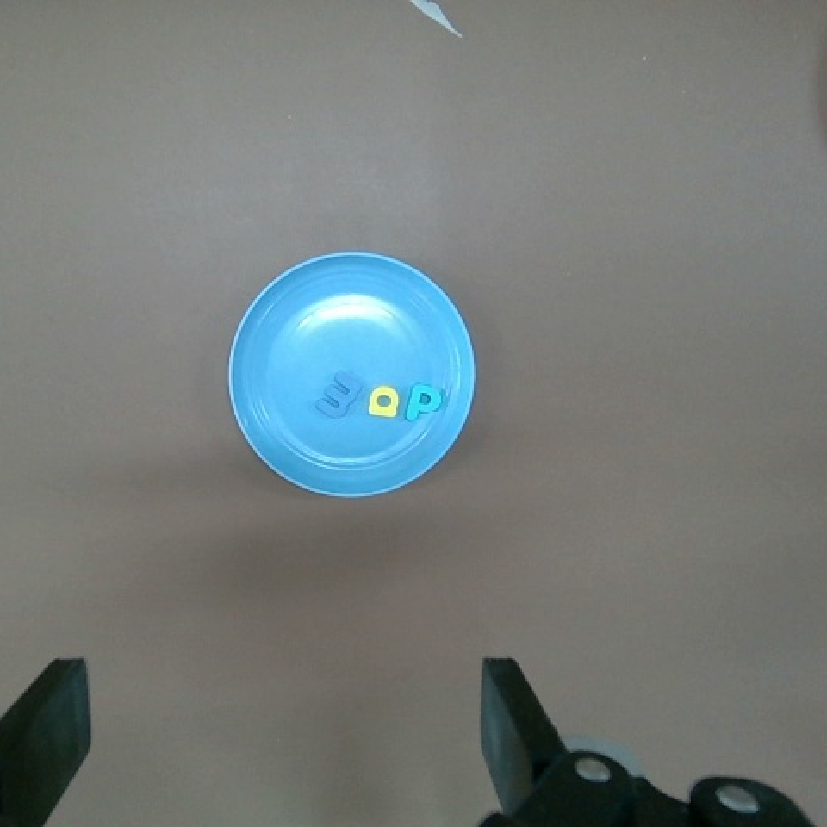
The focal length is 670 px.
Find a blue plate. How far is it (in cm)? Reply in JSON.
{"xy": [352, 371], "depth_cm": 55.3}
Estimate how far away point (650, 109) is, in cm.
53.0
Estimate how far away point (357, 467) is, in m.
0.56
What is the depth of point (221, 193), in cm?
53.2
